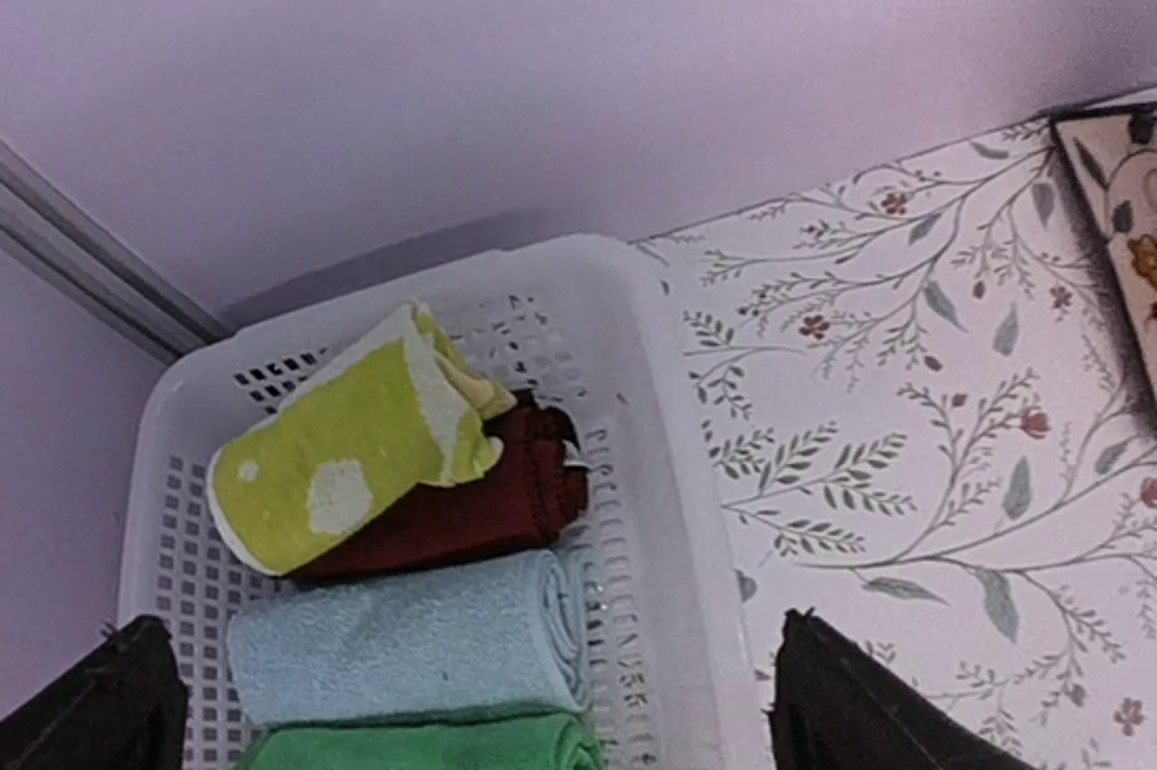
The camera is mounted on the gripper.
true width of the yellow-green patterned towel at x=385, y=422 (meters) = 0.061
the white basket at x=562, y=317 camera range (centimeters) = 31.7
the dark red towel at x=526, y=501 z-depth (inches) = 11.6
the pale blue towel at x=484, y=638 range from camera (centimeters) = 26.3
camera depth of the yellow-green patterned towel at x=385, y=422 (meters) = 0.273
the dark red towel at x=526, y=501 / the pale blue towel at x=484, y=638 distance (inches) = 2.4
